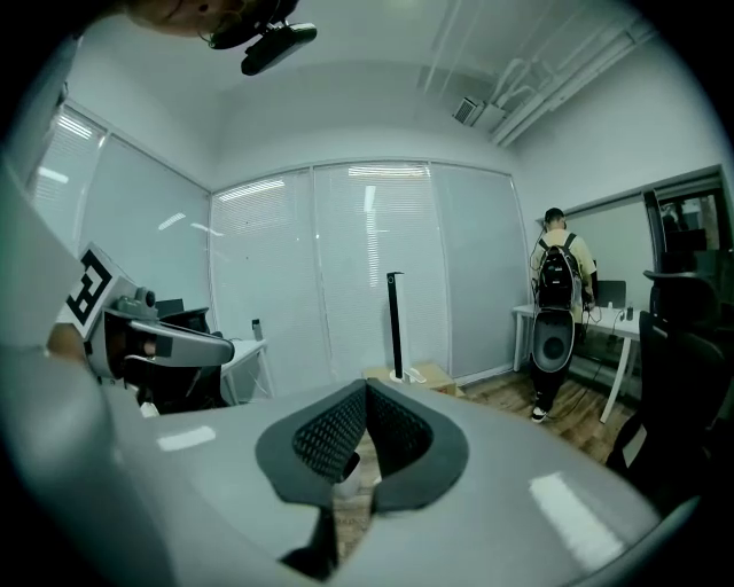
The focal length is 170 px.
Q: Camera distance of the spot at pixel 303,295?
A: approx. 150.7 cm
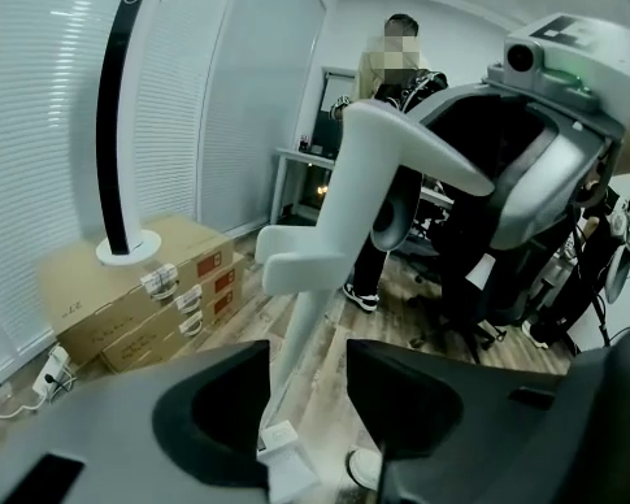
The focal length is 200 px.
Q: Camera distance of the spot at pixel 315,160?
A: approx. 155.2 cm
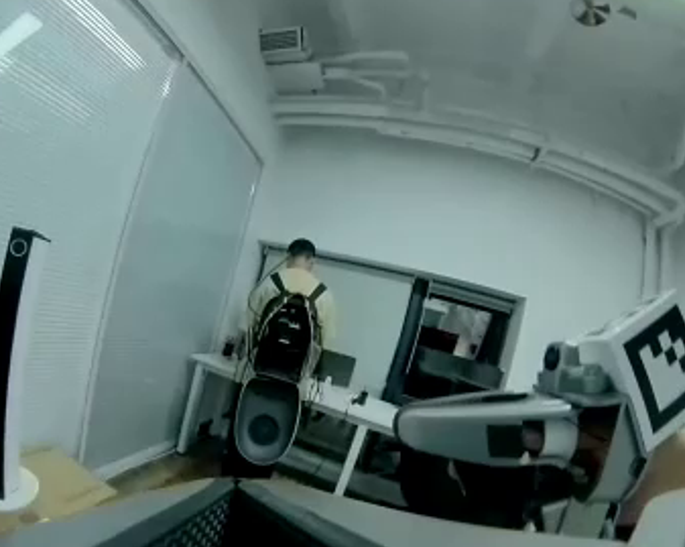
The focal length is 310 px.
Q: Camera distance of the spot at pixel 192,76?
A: approx. 144.2 cm
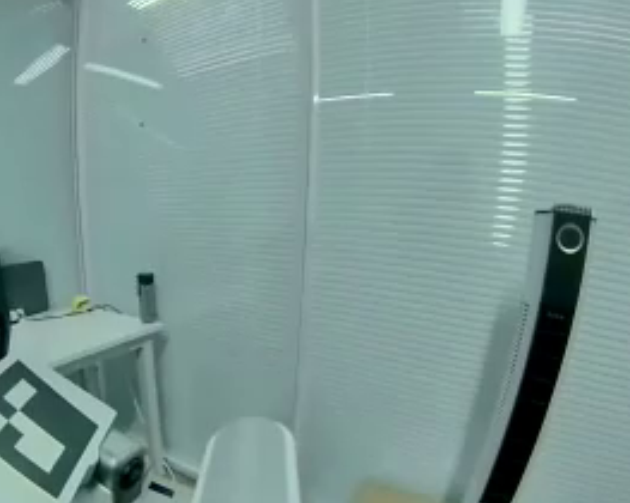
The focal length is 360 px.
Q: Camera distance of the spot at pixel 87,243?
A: approx. 154.7 cm
